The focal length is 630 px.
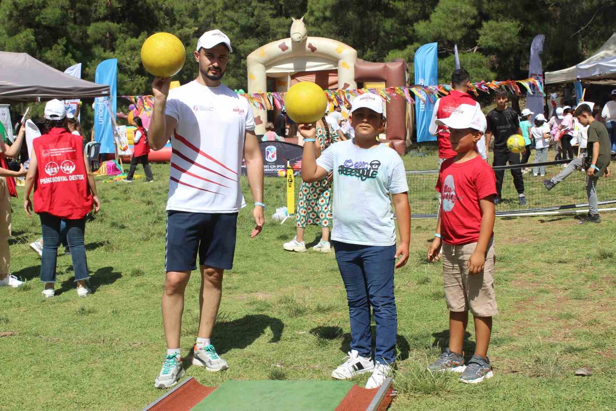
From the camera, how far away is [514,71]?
1288 inches

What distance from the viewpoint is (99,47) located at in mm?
34844

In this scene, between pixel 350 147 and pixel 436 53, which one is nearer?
pixel 350 147

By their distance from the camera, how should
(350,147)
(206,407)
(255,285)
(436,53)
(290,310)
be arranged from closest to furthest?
(206,407), (350,147), (290,310), (255,285), (436,53)

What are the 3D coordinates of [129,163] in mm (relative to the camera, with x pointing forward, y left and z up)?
(25156, 7079, 1672)

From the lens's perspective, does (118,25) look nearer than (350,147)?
No

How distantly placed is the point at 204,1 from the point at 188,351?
5484cm

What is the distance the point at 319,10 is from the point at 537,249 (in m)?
34.3

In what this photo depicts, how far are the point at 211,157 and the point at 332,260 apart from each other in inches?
162

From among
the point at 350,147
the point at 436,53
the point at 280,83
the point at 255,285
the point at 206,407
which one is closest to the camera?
the point at 206,407

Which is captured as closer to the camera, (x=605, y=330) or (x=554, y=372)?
(x=554, y=372)

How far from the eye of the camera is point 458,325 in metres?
4.37

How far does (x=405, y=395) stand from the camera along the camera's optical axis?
3990 mm

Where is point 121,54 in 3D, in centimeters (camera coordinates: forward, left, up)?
(3488, 1028, 827)

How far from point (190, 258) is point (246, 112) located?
3.67ft

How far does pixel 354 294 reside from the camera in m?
4.37

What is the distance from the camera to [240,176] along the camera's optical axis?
465cm

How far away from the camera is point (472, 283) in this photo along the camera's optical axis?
4.19 metres

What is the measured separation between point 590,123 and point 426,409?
717 centimetres

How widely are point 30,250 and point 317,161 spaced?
22.6 ft

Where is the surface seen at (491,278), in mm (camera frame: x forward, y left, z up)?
(4164, -1205, -482)

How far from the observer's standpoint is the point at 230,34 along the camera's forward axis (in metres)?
49.4

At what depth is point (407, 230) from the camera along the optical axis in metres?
4.22
